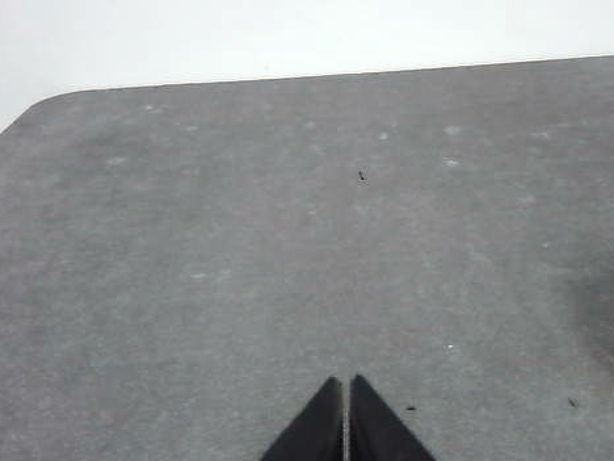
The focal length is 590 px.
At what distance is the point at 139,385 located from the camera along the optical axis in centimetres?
29.3

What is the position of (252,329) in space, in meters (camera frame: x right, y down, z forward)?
(-0.029, 0.053, 0.323)

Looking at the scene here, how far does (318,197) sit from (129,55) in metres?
0.36

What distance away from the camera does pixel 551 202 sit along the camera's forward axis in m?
0.41

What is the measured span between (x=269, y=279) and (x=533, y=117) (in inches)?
13.18

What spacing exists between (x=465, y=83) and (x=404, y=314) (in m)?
0.41

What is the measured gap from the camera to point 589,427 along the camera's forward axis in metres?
0.25

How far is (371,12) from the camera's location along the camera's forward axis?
673 millimetres

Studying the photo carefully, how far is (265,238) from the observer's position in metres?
0.40

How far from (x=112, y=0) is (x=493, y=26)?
0.42 m

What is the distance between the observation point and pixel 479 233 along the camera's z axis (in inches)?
15.32

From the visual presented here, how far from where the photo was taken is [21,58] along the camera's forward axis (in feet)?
2.26

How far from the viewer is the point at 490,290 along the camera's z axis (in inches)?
13.19

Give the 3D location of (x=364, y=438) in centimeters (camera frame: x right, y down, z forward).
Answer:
(0.9, 3.3, 9.4)

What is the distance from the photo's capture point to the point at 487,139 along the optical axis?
0.52 m

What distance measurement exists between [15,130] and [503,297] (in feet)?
1.66

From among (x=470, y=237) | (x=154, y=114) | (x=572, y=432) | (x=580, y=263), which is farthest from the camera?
(x=154, y=114)

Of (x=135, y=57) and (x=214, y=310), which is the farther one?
(x=135, y=57)

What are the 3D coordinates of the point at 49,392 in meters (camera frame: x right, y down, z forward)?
(-0.123, 0.078, 0.294)

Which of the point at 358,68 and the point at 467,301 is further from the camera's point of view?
the point at 358,68

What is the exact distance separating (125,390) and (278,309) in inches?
3.55

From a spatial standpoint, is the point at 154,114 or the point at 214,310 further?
the point at 154,114

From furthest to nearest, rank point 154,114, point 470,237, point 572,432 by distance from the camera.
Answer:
point 154,114 > point 470,237 > point 572,432
